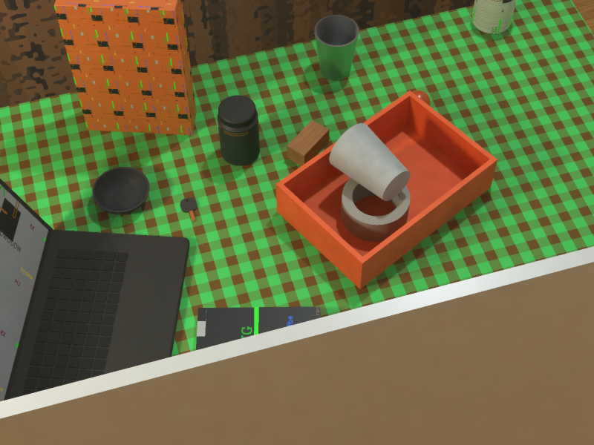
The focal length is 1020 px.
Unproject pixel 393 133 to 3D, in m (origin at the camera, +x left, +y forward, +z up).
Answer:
(-0.167, 1.773, 0.155)

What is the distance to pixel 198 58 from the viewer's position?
2.229 m

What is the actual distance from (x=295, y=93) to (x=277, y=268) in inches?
14.64

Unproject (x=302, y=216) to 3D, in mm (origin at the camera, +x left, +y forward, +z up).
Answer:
(-9, 1612, 9)

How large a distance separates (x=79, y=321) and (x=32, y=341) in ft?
0.244

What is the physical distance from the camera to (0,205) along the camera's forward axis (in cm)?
153.5

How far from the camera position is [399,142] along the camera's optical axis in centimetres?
176.0

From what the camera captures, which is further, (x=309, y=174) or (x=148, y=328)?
(x=309, y=174)

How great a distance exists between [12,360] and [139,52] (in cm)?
51.5

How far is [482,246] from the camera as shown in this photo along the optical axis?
164.1 centimetres

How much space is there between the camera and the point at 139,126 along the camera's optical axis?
1765 millimetres

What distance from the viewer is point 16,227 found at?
5.129 ft

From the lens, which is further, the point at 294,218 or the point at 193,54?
the point at 193,54

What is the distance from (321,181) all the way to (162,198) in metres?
0.266

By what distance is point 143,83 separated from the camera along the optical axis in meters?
1.674

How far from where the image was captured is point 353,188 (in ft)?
5.399

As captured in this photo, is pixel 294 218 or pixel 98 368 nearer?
pixel 98 368
